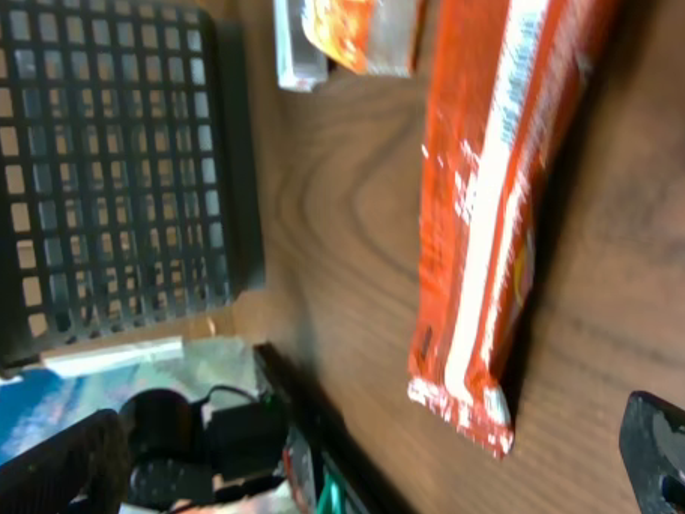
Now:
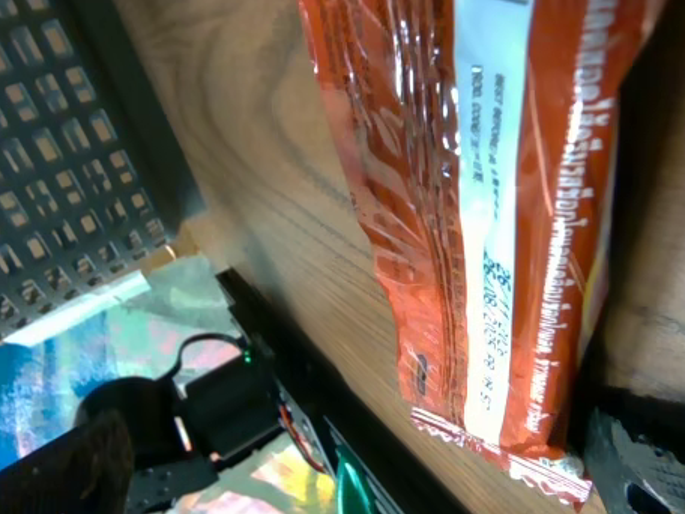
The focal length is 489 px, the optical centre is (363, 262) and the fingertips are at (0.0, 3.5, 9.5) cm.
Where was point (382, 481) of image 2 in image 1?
[360, 497]
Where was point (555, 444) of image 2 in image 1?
[493, 375]
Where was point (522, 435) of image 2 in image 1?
[477, 365]
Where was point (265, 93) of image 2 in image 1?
[351, 190]
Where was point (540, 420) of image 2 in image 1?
[489, 349]
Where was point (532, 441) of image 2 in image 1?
[482, 372]
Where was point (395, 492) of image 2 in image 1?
[370, 505]
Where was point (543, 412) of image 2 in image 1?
[491, 343]
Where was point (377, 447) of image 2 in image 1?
[362, 478]
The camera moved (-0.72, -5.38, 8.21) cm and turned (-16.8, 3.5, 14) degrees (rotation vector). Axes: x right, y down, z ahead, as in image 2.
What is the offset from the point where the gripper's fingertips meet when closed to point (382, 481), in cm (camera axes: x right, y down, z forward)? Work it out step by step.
In image 1: (360, 497)
Lens distortion: small
With the camera's turn undone = (360, 497) rotated by (16.8, -3.5, -14) degrees = (367, 337)
Shift in y = 337 − 481 = -144 px
Pixels from centre = 337 − 262 = 75 px
Depth = (focal length × move down − pixels from centre × move ahead) ÷ shift = (489 × (-5.38) − 75 × 8.21) ÷ (-144) = (-2630.82 − 615.75) ÷ (-144) = -3246.57 ÷ (-144) = 22.5 cm
Right of the camera = (x − centre x) × depth ÷ focal length = (382 − 363) × 22.5 ÷ 489 = 0.9 cm
Down from the camera = (y − centre y) × depth ÷ focal length = (481 − 262) × 22.5 ÷ 489 = 10.1 cm
Offset = (right, down, depth) − fingertips = (0.9, 10.1, 22.5) − (0.0, 3.5, 9.5) = (0.9, 6.6, 13.0) cm
Is that point where the fingertips would close? no
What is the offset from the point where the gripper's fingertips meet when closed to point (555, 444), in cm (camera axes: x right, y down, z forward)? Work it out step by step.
In image 1: (493, 375)
Lens distortion: small
With the camera's turn undone = (493, 375) rotated by (16.8, -3.5, -14) degrees = (465, 200)
Shift in y = 200 − 444 = -244 px
Pixels from centre = 200 − 262 = -62 px
Depth = (focal length × move down − pixels from centre × move ahead) ÷ shift = (489 × (-5.38) − (-62) × 8.21) ÷ (-244) = (-2630.82 − (-509.02)) ÷ (-244) = -2121.8 ÷ (-244) = 8.7 cm
Right of the camera = (x − centre x) × depth ÷ focal length = (555 − 363) × 8.7 ÷ 489 = 3.4 cm
Down from the camera = (y − centre y) × depth ÷ focal length = (444 − 262) × 8.7 ÷ 489 = 3.2 cm
Offset = (right, down, depth) − fingertips = (3.4, 3.2, 8.7) − (0.0, 3.5, 9.5) = (3.4, -0.3, -0.8) cm
Is that point where the fingertips would close? maybe
